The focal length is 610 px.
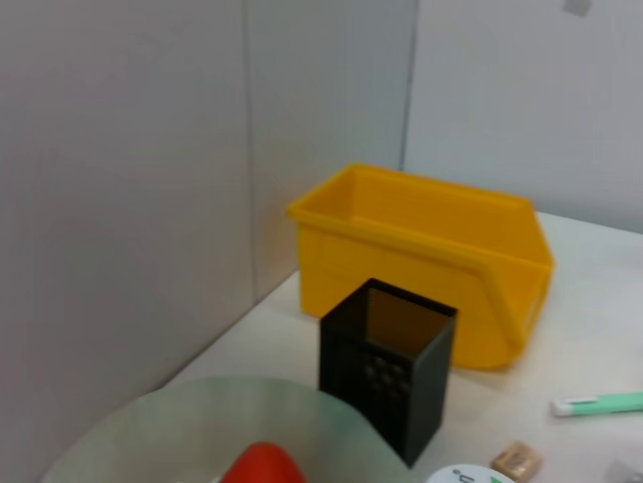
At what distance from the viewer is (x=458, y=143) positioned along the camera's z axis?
879 millimetres

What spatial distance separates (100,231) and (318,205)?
0.229m

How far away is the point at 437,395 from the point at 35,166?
305 mm

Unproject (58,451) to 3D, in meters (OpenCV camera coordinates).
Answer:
(-0.178, 0.145, 0.431)

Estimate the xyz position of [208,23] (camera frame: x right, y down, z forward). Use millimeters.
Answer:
(-78, -162, 454)

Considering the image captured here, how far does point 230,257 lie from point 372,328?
157 mm

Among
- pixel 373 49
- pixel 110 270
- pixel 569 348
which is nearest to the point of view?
pixel 110 270

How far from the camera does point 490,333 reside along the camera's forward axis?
0.503m

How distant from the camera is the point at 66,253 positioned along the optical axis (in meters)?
0.390

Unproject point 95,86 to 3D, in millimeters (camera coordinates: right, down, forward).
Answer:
(-134, -97, 377)

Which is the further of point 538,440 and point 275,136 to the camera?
point 275,136

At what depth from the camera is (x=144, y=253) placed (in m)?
0.455

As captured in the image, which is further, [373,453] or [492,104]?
[492,104]

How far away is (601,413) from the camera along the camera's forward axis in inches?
19.53

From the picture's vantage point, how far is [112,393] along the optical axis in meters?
0.463

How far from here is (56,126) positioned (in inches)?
14.19

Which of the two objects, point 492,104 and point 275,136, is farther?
point 492,104

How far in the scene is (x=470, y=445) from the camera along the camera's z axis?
0.466 m

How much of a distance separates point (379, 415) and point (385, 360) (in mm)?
47

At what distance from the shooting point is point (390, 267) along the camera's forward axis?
20.70 inches

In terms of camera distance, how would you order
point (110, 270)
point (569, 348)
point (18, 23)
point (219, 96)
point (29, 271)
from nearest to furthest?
point (18, 23) → point (29, 271) → point (110, 270) → point (219, 96) → point (569, 348)

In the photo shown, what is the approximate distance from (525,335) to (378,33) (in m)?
0.411

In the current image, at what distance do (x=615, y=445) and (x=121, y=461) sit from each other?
0.359 metres
